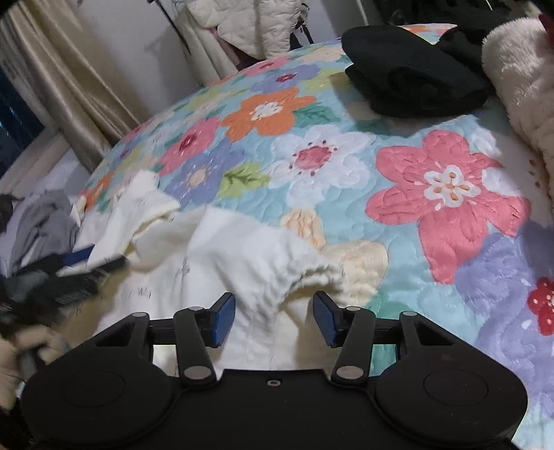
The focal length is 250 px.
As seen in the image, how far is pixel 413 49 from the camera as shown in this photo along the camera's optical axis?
23.4 centimetres

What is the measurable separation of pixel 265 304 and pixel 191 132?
47.2cm

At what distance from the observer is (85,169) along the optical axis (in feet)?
3.398

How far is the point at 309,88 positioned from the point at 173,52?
1236mm

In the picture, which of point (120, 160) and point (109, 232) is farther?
point (120, 160)

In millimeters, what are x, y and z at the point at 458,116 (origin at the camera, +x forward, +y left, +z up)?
(226, -225, 152)

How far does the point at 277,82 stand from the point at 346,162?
0.349m

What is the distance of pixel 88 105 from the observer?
840 millimetres

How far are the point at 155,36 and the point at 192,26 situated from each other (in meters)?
0.532

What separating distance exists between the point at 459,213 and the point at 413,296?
82 millimetres

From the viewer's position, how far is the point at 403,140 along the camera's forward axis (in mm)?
241

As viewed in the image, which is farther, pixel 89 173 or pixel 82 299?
pixel 89 173

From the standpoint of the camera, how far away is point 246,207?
10.79 inches

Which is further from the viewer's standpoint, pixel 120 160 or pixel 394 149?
pixel 120 160

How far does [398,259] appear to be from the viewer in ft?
0.559

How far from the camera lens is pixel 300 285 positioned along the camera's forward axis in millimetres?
138

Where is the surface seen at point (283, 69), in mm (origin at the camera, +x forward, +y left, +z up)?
(532, -25, 422)

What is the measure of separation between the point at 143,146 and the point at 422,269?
2.358 ft

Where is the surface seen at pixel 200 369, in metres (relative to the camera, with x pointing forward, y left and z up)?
(0.058, 0.018, -0.032)

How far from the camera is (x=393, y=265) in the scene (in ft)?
0.557

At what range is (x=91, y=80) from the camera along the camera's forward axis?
84.8cm

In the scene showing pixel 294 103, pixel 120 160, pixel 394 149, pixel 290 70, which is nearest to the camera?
pixel 394 149

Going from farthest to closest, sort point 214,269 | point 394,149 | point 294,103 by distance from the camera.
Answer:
point 294,103 > point 394,149 > point 214,269
